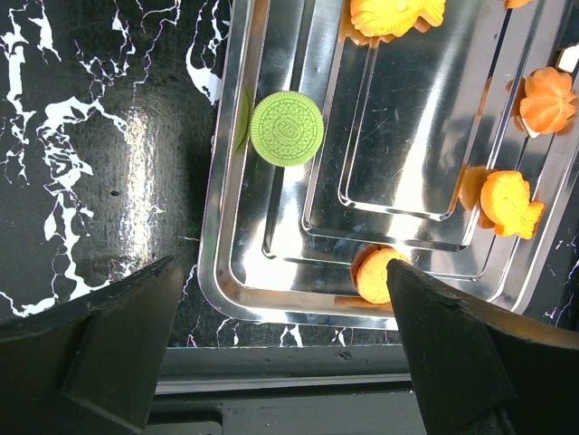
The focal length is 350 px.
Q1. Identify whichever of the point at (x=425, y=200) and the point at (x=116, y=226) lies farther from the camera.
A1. the point at (x=425, y=200)

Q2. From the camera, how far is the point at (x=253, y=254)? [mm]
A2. 236 millimeters

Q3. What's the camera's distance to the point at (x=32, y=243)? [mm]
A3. 207 millimeters

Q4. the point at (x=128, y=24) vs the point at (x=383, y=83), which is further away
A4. the point at (x=383, y=83)

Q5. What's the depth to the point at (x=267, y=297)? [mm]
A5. 243 millimeters

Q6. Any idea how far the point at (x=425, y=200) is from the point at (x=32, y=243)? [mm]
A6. 254 millimeters

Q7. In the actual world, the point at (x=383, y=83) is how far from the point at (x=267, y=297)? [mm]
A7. 159 millimeters

